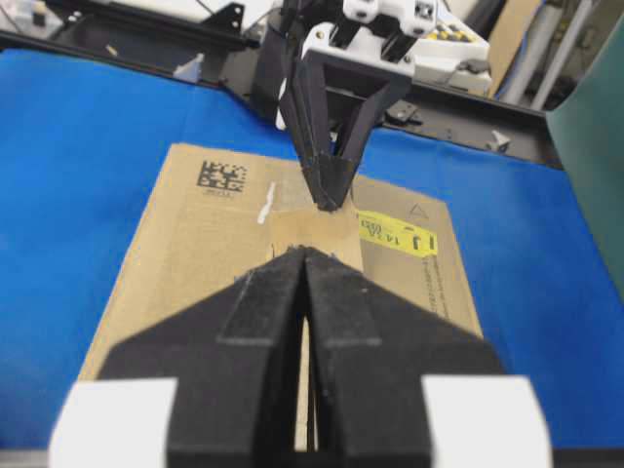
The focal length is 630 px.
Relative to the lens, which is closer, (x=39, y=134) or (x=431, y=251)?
(x=431, y=251)

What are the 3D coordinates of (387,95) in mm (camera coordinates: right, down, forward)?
(45, -83, 355)

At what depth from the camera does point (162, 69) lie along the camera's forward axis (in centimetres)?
75.1

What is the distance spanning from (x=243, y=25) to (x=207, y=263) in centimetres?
65.5

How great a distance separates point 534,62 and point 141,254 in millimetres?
2827

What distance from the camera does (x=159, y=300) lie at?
0.32m

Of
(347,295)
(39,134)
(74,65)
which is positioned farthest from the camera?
(74,65)

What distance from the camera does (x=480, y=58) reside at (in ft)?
3.94

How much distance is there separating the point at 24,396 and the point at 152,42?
22.35 inches

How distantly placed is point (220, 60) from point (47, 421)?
56.7 cm

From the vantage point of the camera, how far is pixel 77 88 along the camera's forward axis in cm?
67.1

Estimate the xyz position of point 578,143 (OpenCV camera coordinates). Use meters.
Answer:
(0.344, -0.125, 0.804)

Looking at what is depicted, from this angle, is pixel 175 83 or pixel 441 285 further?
pixel 175 83

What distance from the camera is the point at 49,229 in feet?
1.62

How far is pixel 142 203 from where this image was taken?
0.55 m

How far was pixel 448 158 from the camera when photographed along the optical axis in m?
0.76

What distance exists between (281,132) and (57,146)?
0.784 feet

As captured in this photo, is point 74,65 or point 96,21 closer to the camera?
point 74,65

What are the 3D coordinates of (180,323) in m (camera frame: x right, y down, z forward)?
(-0.017, 0.011, 0.087)

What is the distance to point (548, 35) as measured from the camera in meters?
2.77

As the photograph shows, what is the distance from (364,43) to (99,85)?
1.421 ft

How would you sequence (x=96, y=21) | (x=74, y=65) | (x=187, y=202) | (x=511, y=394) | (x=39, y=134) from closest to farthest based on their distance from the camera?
(x=511, y=394), (x=187, y=202), (x=39, y=134), (x=74, y=65), (x=96, y=21)

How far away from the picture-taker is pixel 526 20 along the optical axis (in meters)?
2.65
